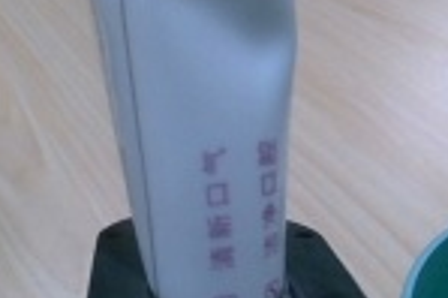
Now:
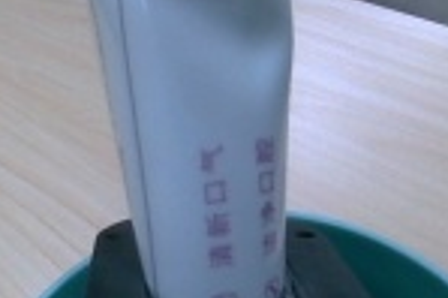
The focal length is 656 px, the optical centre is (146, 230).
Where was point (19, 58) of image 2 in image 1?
hidden
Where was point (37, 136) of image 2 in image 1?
hidden
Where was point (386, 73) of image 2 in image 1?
out of view
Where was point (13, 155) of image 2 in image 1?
hidden
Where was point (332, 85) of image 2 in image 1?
out of view
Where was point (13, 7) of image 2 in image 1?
out of view
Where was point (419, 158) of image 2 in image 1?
out of view
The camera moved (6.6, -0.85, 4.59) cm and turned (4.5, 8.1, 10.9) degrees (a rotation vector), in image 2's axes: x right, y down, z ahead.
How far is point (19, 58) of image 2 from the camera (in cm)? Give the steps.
Match in image 1: hidden, so can't triangulate
Depth by eye ≈ 39.4 cm
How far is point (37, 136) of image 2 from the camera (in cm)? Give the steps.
Match in image 1: hidden, so can't triangulate
Depth by eye ≈ 33.2 cm
